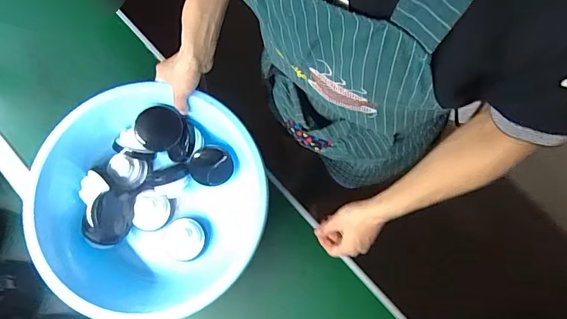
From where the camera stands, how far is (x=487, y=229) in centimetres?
173.4

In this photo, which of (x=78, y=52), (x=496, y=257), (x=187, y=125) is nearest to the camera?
(x=187, y=125)

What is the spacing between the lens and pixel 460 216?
1.81m

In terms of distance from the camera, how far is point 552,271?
152.8cm

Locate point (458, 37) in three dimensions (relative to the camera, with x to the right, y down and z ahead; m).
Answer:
(0.100, -0.070, 0.225)

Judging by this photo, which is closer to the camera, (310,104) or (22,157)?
(310,104)

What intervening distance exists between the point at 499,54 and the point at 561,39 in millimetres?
34

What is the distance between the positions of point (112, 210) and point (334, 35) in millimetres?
536

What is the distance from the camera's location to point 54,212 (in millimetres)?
655

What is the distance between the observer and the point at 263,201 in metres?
0.60

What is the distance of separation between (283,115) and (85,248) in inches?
15.89

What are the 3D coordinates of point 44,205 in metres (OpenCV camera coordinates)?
(-0.387, 0.075, 0.638)

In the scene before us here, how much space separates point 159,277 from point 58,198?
8.59 inches

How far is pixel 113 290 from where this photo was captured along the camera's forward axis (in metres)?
0.65

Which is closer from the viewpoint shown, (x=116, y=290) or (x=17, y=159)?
(x=116, y=290)

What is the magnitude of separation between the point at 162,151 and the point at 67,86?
42.2cm

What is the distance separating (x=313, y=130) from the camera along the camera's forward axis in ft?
1.94

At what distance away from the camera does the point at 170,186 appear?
719mm

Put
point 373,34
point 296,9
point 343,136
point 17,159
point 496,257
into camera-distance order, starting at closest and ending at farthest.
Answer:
point 373,34
point 296,9
point 343,136
point 17,159
point 496,257

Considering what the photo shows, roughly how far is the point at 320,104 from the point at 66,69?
74.8cm

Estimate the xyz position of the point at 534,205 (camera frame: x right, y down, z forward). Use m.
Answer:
(1.054, 0.192, 1.652)

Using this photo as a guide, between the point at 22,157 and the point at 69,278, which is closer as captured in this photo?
the point at 69,278

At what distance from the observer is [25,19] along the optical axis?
1053mm
